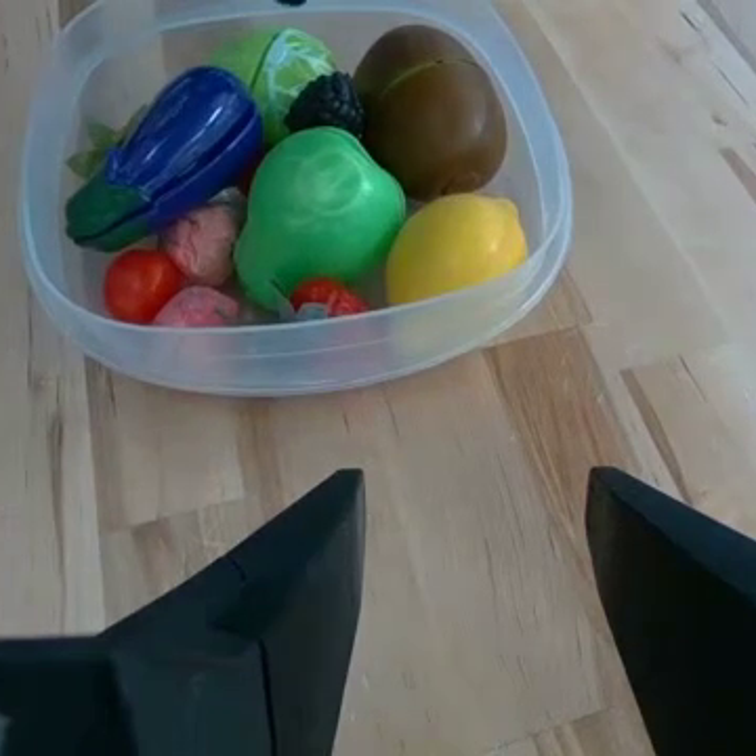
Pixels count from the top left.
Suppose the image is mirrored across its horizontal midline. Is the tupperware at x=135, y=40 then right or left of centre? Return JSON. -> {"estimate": "left"}
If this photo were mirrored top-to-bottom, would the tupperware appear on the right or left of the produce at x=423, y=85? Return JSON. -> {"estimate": "left"}
